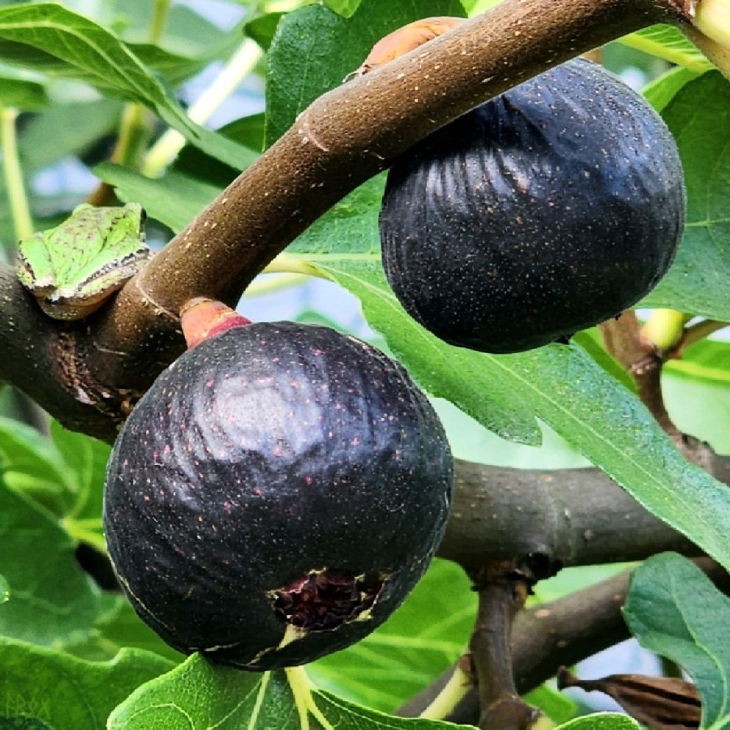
How wide is the ripe black fig seen at [276, 494], so I know how far to open the claw? (in metres) 0.047 metres.
Say the depth of the green tree frog. (in metres) 0.300 metres.
Looking at the picture, what's the actual width of the green tree frog? (in metres) 0.014 metres.
